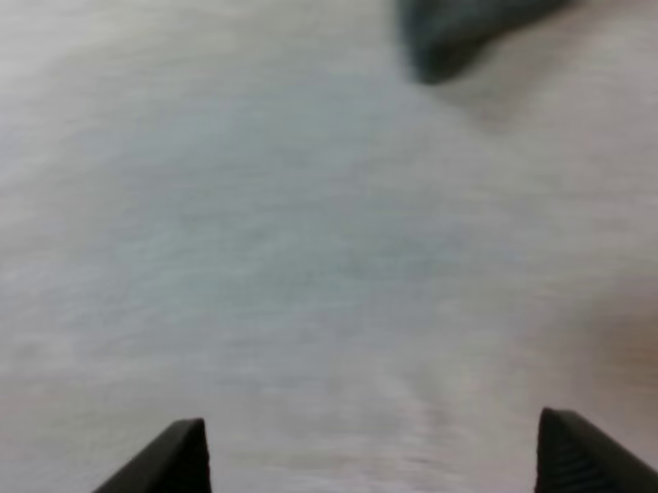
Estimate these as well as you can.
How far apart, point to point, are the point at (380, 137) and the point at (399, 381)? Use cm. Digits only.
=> 14.1
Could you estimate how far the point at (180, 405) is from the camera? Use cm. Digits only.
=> 39.9
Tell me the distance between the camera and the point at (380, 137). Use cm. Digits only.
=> 36.8
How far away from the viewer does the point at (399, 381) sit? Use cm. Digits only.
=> 34.0
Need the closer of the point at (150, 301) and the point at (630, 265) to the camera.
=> point at (630, 265)
